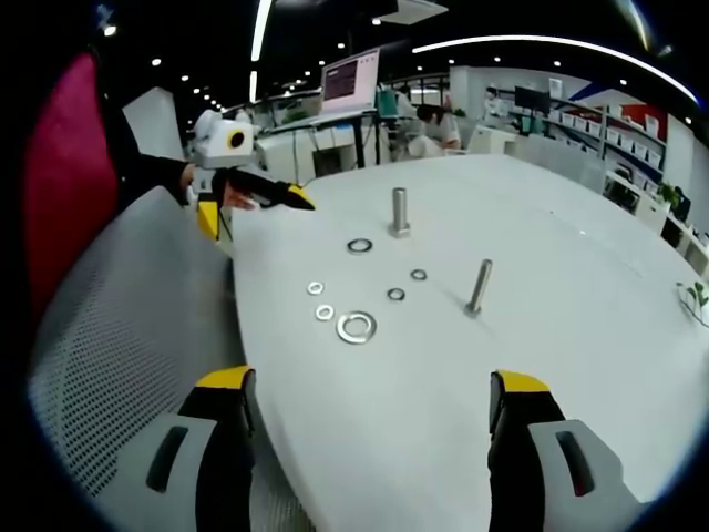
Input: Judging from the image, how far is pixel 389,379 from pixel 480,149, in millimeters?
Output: 3189 millimeters.
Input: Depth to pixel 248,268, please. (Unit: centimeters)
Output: 30.0 centimeters.
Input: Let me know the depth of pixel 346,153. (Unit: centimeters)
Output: 212.5 centimeters.
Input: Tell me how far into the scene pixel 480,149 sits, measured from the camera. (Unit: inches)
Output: 96.6 inches.
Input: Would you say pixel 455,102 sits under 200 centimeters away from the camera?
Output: No.
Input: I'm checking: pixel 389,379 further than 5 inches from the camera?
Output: Yes.
